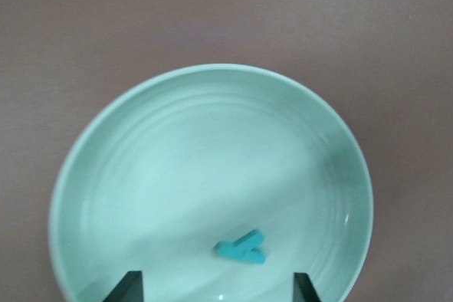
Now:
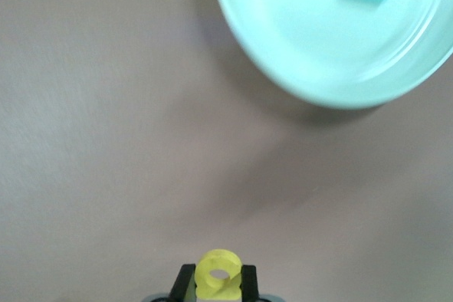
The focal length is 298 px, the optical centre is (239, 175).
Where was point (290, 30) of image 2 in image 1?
[155, 280]
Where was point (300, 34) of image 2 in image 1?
[166, 284]
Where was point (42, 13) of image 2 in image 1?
out of view
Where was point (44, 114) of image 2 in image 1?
out of view
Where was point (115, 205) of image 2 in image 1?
out of view
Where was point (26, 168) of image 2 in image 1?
out of view
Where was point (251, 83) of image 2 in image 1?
out of view
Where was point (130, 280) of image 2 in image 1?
out of view
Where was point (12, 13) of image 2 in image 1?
out of view
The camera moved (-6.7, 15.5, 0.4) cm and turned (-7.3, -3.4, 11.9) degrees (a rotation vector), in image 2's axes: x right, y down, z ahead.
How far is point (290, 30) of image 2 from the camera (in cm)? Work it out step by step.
Match in image 1: (155, 280)
Lens distortion: small
Corrected for the turn = (155, 280) rotated by (7.3, 3.4, -11.9) degrees = (195, 250)
Disparity in y = 250 - 30 = 220 px
Pixels from centre = 250 - 175 = 75 px
Depth = (focal length · move down - pixels from centre · move ahead) / disparity = (298 · 15.5 - 75 · 0.4) / 220 = (4619 - 30) / 220 = 4589 / 220 = 20.9 cm
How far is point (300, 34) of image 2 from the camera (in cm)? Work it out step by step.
Match in image 1: (166, 284)
Lens distortion: small
Corrected for the turn = (166, 284) rotated by (7.3, 3.4, -11.9) degrees = (206, 252)
Disparity in y = 252 - 34 = 218 px
Pixels from centre = 252 - 175 = 77 px
Depth = (focal length · move down - pixels from centre · move ahead) / disparity = (298 · 15.5 - 77 · 0.4) / 218 = (4619 - 30.8) / 218 = 4588.2 / 218 = 21.0 cm
